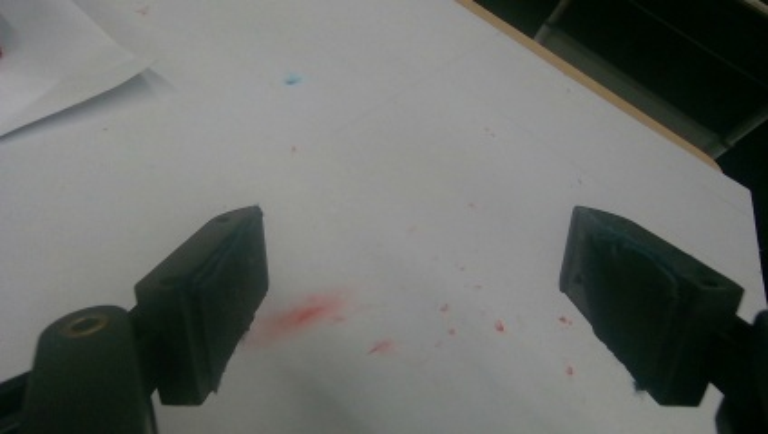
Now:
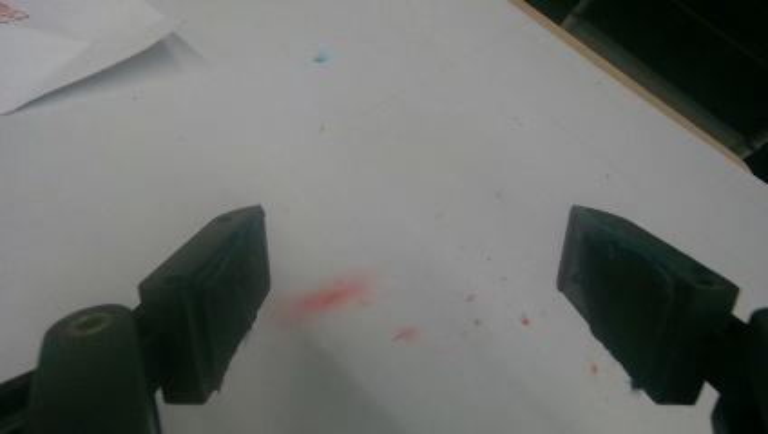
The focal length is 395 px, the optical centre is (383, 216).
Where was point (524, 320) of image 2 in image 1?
[499, 327]
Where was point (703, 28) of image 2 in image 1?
[671, 33]
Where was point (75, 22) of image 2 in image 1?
[45, 58]
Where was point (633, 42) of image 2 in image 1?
[606, 49]
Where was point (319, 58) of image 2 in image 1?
[290, 81]
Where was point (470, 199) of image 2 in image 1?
[442, 211]
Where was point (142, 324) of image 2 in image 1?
on the gripper
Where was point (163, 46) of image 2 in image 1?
[135, 76]
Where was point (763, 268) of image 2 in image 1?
[733, 262]
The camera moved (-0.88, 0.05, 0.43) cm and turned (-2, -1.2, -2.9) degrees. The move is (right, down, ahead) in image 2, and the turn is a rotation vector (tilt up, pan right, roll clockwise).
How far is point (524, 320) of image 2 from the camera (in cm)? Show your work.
Same point in image 1: (499, 327)
Lens distortion: small
Without the rotation = (499, 327) rotated by (2, 1.2, 2.9) degrees = (501, 319)
Disparity in x = 501 - 524 = -23 px
Pixels from centre = 501 - 383 = 118 px
Depth = (focal length * move right - pixels from centre * move ahead) / disparity = (395 * (-0.88) - 118 * 0.43) / (-23) = (-347.6 - 50.74) / (-23) = -398.34 / (-23) = 17.3 cm
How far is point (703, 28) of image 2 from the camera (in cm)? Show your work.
Same point in image 1: (671, 33)
Lens distortion: small
Without the rotation = (671, 33) rotated by (2, 1.2, 2.9) degrees = (698, 28)
Disparity in x = 698 - 703 = -5 px, too small to triangulate
Depth ~ 130.7 cm
